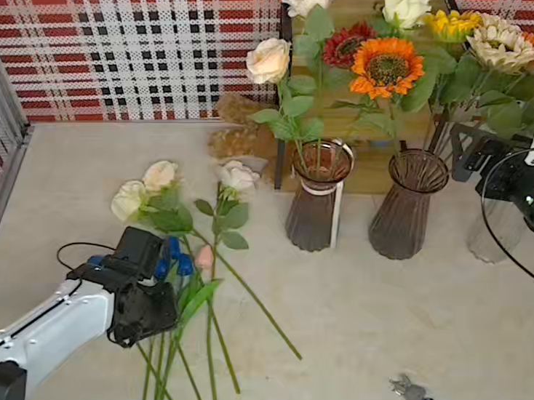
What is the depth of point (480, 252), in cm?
100.7
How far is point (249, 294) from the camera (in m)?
0.968
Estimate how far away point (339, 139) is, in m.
0.911
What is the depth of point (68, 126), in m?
1.282
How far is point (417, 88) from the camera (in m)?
0.730
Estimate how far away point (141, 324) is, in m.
0.769
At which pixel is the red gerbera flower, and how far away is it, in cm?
(339, 46), 79.2 cm
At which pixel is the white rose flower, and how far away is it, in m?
(405, 7), 0.801 m
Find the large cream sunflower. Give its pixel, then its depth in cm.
(497, 40), 75.4 cm
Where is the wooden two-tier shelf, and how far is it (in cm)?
(361, 79), 70.5 cm
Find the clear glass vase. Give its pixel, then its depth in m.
(500, 223), 0.914 m
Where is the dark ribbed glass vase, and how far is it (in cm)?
(401, 220), 93.5 cm
